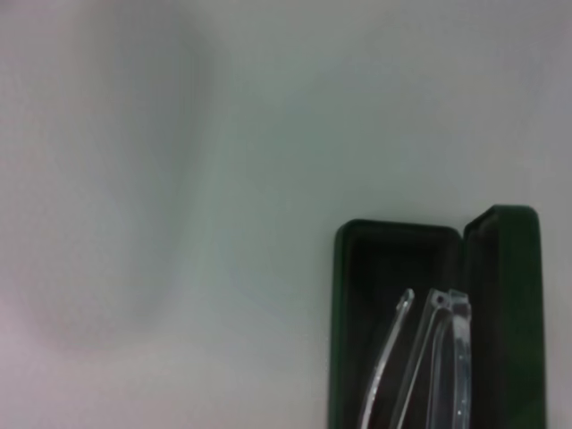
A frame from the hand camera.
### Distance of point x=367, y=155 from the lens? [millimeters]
289 mm

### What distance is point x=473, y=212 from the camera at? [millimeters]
298 mm

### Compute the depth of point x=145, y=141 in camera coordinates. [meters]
0.263 m

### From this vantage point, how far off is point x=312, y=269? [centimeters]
27.0 cm

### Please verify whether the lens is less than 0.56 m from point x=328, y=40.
Yes

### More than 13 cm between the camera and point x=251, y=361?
Yes

